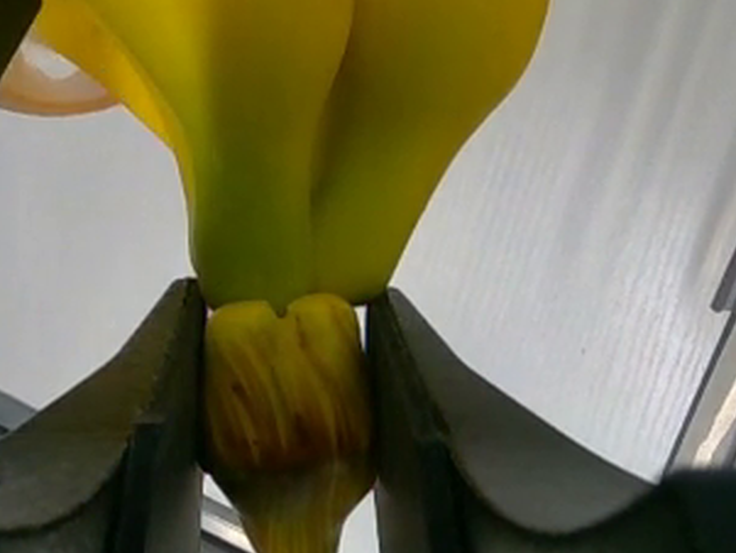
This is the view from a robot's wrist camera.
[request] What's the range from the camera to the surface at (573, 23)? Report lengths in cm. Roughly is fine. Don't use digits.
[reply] thirty-one centimetres
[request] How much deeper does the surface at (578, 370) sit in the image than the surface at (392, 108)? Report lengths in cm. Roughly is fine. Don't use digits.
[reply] twenty-two centimetres
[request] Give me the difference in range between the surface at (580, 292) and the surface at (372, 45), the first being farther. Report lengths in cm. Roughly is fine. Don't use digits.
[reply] twenty-two centimetres
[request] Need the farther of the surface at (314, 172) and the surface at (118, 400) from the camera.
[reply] the surface at (314, 172)
